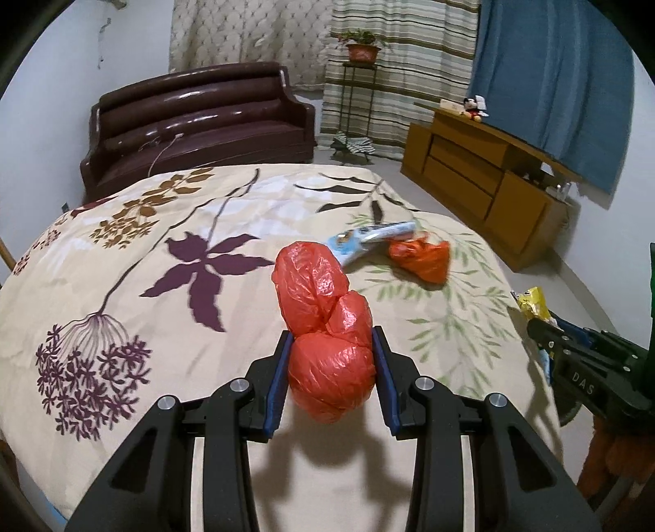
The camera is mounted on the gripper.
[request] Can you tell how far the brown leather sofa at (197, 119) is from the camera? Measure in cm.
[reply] I'd estimate 158.6 cm.
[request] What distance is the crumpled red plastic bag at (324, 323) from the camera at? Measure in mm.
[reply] Depth: 111 mm.
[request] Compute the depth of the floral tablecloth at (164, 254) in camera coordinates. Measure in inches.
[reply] 8.8 in from the camera.
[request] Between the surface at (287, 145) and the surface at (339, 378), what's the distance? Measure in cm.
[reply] Somewhere around 205.2 cm.
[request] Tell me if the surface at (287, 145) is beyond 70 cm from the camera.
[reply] yep
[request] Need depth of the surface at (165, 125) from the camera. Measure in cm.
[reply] 146.0 cm or so.
